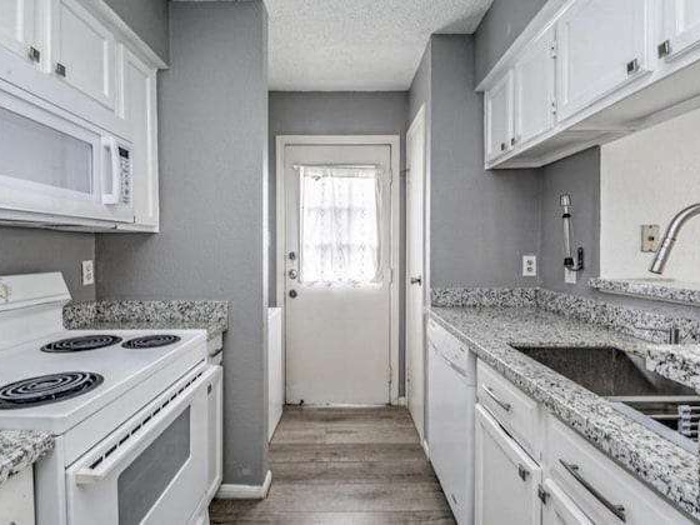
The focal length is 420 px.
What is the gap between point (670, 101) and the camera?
132 cm

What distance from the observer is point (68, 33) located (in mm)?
1396

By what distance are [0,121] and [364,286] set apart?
2564 mm

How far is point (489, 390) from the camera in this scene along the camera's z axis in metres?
1.45

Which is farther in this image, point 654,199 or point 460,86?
point 460,86

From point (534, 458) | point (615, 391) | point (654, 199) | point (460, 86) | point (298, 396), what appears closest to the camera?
point (534, 458)

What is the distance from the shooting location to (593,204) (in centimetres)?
195

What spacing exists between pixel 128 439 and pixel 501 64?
2.15 m

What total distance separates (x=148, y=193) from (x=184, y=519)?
1.39 m

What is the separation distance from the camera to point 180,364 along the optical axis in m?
1.49

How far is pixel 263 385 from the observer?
2137mm

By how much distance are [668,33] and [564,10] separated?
609 mm

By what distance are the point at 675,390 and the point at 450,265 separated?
132 centimetres

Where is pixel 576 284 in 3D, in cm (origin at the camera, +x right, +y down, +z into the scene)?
(107, 10, 206)

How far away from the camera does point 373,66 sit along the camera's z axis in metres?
2.89

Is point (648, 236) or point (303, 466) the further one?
point (303, 466)

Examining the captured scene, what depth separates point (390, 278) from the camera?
11.0ft

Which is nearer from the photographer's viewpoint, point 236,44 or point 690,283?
point 690,283

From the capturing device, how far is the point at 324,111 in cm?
333

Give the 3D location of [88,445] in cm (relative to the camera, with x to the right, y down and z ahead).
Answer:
(-59, 41, 94)

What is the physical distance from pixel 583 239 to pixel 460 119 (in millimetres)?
947

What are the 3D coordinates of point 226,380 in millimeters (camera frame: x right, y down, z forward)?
(-618, 591, 2104)

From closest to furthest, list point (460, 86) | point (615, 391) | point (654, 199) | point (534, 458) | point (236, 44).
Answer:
1. point (534, 458)
2. point (615, 391)
3. point (654, 199)
4. point (236, 44)
5. point (460, 86)
